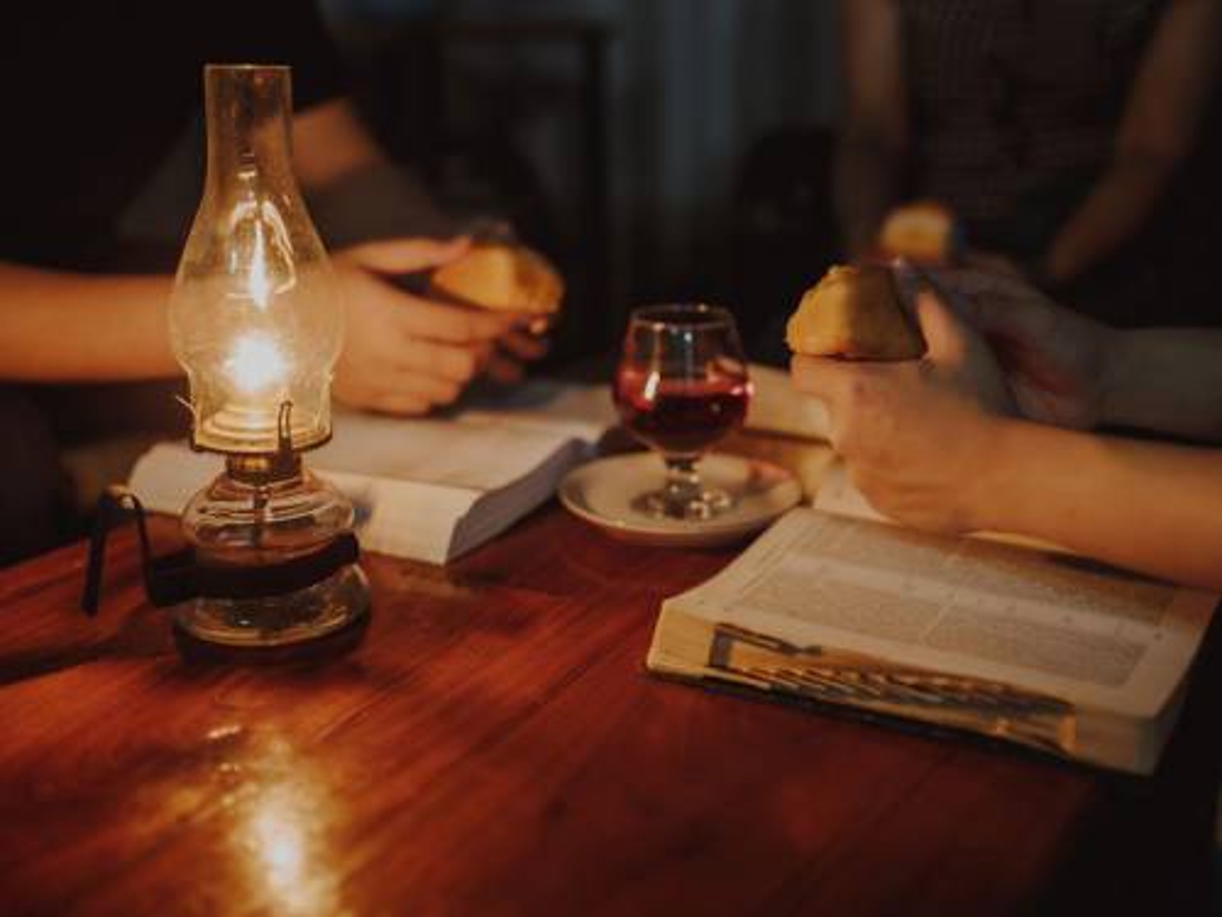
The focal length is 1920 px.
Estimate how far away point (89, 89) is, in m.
1.521
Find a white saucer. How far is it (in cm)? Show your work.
Position in the image: (648, 475)
Edge pixels: (560, 497), (800, 497)
Size in the image = 800 − 560 = 240 px
True size ≈ 14.2 cm
Distance from the camera = focal length × true size / size in the image = 1920 × 14.2 / 240 = 113.6 cm
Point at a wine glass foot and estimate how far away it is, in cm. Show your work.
Position in the image: (685, 504)
Edge pixels: (634, 507), (731, 502)
Size in the image = √((731 − 634)² + (507 − 502)²) = 97 px
True size ≈ 5.7 cm
Distance from the camera = focal length × true size / size in the image = 1920 × 5.7 / 97 = 112.8 cm
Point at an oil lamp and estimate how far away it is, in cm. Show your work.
Position in the image: (262, 382)
Edge pixels: (243, 69), (277, 641)
Size in the image = √((277 − 243)² + (641 − 69)²) = 573 px
True size ≈ 30.0 cm
Distance from the camera = focal length × true size / size in the image = 1920 × 30.0 / 573 = 100.5 cm
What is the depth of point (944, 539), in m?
1.045
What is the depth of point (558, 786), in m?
0.852
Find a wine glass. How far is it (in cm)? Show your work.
Position in the image: (683, 399)
Edge pixels: (680, 304), (687, 519)
Size in the image = √((687 − 680)² + (519 − 304)²) = 215 px
True size ≈ 12.3 cm
Distance from the camera = focal length × true size / size in the image = 1920 × 12.3 / 215 = 109.8 cm
